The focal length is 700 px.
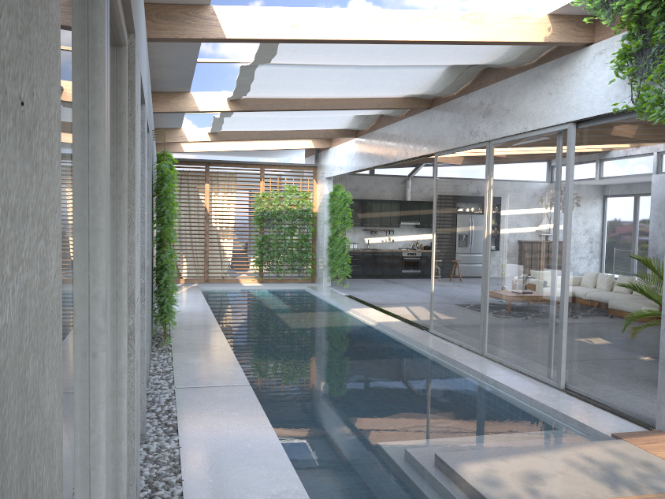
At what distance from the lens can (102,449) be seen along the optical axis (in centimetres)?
193

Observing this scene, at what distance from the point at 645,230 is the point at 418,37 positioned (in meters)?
2.62

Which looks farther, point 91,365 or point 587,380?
point 587,380

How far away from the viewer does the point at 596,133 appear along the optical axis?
265 inches

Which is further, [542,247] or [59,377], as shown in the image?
[542,247]

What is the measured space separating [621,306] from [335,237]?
36.5ft

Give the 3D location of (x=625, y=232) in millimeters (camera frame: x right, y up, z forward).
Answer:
(2665, 158, 6280)

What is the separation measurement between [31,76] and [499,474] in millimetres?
4534

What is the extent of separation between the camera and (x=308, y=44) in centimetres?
685

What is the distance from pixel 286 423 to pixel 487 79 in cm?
523

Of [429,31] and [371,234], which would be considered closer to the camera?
[429,31]

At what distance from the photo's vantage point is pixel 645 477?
4.59 m

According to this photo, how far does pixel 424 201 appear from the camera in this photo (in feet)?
68.0

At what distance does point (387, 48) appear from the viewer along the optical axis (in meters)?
7.07

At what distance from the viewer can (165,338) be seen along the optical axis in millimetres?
9650

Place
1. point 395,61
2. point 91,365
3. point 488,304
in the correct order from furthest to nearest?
point 488,304 > point 395,61 > point 91,365

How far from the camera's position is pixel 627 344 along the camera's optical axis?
20.4 feet

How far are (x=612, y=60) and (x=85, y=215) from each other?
5482 millimetres

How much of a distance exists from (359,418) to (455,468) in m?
1.59

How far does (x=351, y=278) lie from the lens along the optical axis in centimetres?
2008

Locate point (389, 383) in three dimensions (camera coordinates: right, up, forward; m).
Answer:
(0.62, -1.46, 7.54)

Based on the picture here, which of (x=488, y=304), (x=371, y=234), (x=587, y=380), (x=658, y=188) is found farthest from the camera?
(x=371, y=234)

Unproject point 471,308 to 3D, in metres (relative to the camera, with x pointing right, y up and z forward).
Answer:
(1.85, -0.79, 9.23)
